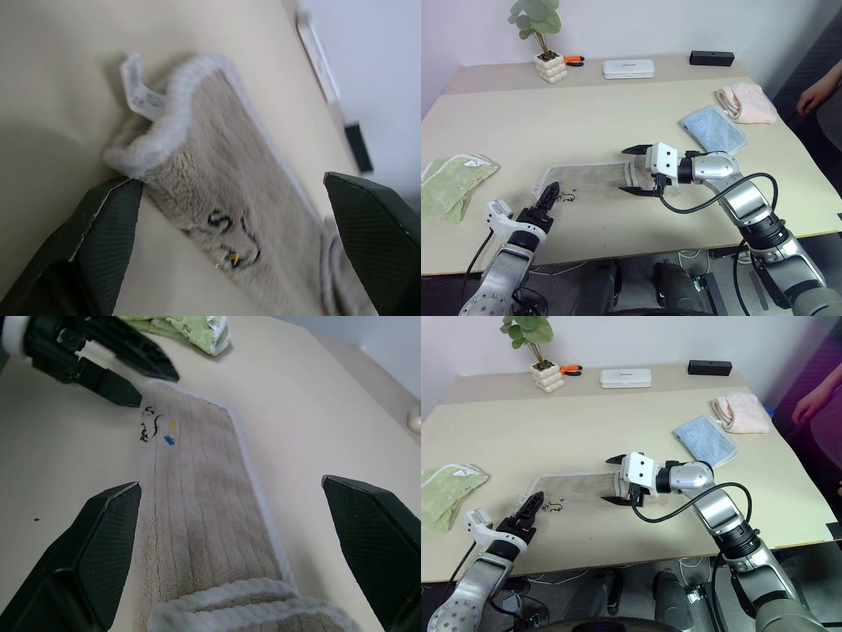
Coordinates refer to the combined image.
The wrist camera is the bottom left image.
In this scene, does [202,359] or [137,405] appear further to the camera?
[202,359]

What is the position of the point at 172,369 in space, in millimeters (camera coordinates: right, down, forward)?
(-32, -95, 238)

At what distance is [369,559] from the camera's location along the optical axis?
7.4 cm

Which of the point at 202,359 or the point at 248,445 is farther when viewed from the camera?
the point at 202,359

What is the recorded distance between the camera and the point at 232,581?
0.161 metres

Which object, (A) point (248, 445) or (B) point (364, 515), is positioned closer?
(B) point (364, 515)

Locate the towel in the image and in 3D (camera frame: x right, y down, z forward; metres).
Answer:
(197, 507), at (-0.007, 0.025, 0.195)

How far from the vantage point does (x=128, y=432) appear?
228 millimetres

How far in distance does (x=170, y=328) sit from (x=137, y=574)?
345mm

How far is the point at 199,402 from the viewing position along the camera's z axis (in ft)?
0.950

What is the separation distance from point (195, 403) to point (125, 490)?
217 mm

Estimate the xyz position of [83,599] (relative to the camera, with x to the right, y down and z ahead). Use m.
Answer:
(-0.029, 0.030, 0.060)

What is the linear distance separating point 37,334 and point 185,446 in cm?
13.1

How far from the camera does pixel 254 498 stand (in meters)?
0.217

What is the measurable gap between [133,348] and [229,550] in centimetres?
17.0

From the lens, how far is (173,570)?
158 mm

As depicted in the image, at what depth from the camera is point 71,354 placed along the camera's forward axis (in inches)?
7.38

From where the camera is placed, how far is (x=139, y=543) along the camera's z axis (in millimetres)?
165
